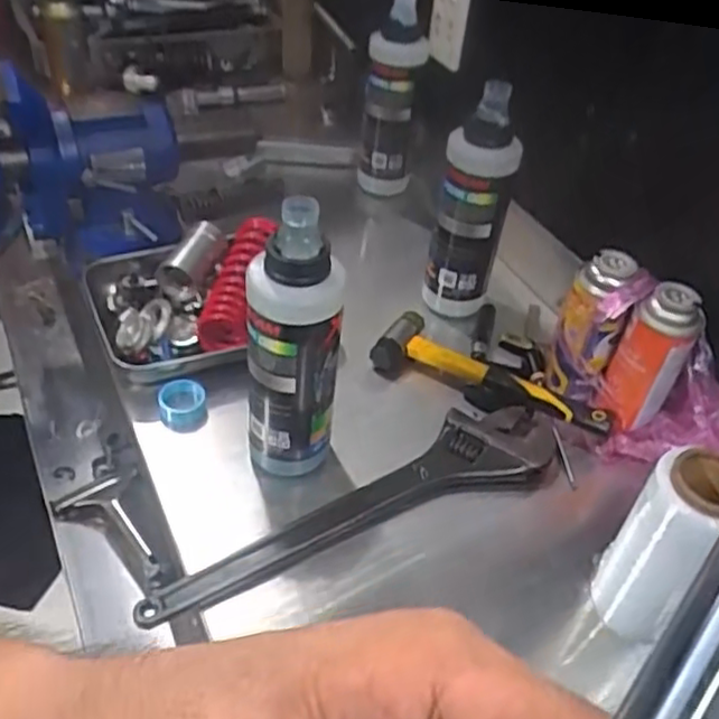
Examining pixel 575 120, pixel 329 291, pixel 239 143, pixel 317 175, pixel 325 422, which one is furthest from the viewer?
pixel 317 175

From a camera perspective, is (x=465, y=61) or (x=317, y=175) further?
(x=317, y=175)

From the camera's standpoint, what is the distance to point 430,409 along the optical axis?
877 millimetres

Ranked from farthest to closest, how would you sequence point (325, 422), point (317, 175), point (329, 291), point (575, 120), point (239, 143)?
point (317, 175) → point (239, 143) → point (575, 120) → point (325, 422) → point (329, 291)

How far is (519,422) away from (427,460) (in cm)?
11.6

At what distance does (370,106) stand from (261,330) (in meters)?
0.604

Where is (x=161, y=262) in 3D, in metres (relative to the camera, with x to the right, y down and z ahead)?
(-0.235, -0.115, 0.894)

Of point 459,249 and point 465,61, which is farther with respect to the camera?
point 465,61

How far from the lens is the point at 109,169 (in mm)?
935

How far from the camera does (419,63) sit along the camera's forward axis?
1.048 m

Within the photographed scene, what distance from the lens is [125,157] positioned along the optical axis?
0.934 metres

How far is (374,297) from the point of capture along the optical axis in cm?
146.8

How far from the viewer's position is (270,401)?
69.6cm

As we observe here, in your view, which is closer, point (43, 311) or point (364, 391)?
point (364, 391)

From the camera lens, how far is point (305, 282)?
60.1cm

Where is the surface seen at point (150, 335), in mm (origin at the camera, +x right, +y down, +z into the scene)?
(-240, -28, 863)

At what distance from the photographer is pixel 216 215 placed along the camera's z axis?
1.121 metres

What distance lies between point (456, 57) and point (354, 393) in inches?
19.73

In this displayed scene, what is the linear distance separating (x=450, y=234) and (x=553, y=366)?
0.195 m

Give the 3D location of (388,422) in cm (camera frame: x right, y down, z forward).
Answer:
(3.4, 7.5, 88.6)

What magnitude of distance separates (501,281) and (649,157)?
233 mm

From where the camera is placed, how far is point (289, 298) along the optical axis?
602 millimetres

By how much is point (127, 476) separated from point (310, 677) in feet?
2.561
